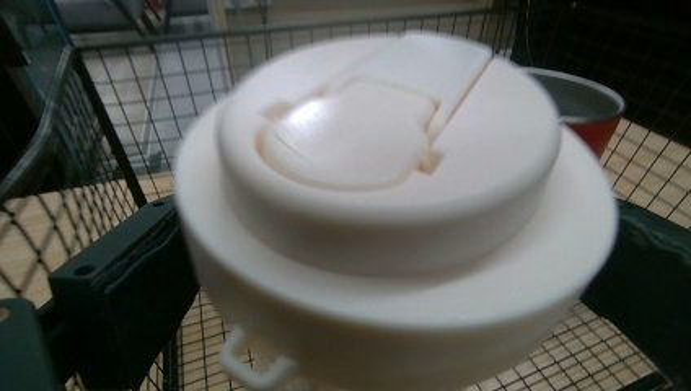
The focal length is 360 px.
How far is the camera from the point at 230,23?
129.2 centimetres

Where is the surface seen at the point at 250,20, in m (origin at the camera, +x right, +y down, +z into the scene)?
(-0.356, -0.653, 1.310)

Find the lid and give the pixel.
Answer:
(391, 186)

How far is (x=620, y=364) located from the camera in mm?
218

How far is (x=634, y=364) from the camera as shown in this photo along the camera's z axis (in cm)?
21.8

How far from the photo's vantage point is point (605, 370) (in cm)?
21.4

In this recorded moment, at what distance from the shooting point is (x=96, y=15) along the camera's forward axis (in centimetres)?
237.5

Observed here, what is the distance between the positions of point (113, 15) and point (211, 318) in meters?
2.96

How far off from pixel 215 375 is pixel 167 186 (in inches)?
8.29

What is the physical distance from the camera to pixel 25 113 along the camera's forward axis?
96.0cm

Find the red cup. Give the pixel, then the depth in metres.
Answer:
[589,109], 0.194 metres

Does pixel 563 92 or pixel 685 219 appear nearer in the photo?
pixel 563 92

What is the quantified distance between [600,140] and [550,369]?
5.51 inches

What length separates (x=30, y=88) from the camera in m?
0.98

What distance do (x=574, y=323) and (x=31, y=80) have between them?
1.35 m

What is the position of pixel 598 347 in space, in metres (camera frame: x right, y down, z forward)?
(0.163, 0.098, 0.226)

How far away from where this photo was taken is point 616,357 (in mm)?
221
